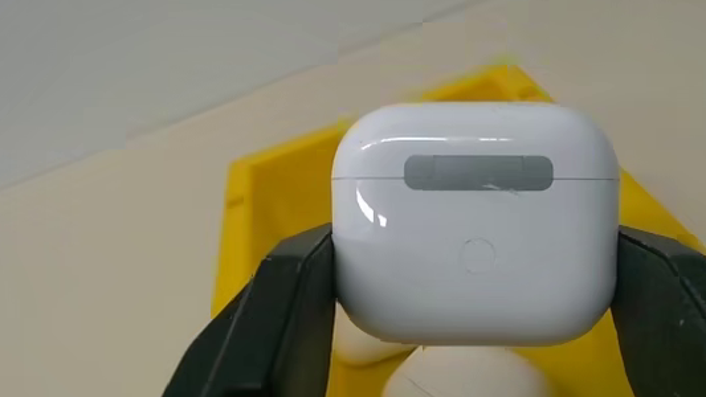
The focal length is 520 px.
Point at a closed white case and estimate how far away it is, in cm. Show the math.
Position in the image: (476, 213)
Opposite edges: (333, 224), (617, 224)
Apparent size = 617 - 333 = 284 px
Actual size ≈ 4.8 cm
Depth = focal length · actual size / apparent size = 520 · 4.8 / 284 = 8.8 cm
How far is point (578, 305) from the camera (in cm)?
8.6
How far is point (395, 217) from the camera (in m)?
0.09
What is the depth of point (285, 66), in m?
0.43
